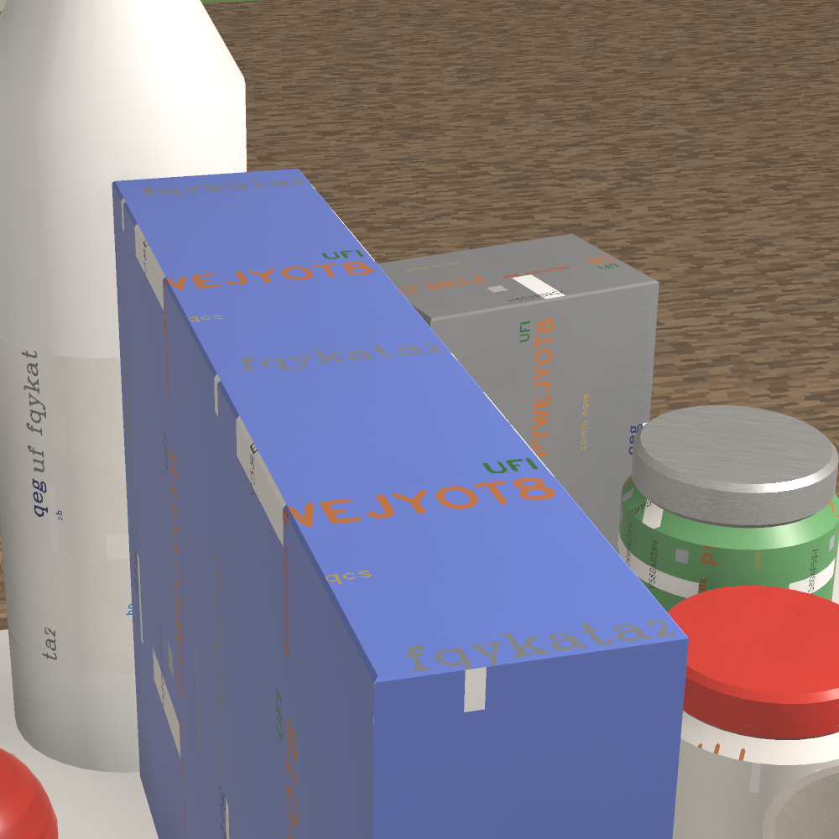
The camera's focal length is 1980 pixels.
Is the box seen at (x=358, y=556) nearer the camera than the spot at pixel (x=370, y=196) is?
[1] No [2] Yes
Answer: [2] Yes
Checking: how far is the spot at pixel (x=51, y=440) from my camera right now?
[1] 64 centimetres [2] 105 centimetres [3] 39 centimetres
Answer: [1] 64 centimetres
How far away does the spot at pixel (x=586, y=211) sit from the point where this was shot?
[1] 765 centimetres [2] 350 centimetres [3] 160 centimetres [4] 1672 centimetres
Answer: [2] 350 centimetres
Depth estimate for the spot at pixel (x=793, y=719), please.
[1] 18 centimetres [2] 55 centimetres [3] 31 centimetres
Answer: [2] 55 centimetres
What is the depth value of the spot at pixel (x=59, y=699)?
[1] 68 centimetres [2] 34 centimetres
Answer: [1] 68 centimetres
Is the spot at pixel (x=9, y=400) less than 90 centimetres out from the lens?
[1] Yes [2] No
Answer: [1] Yes
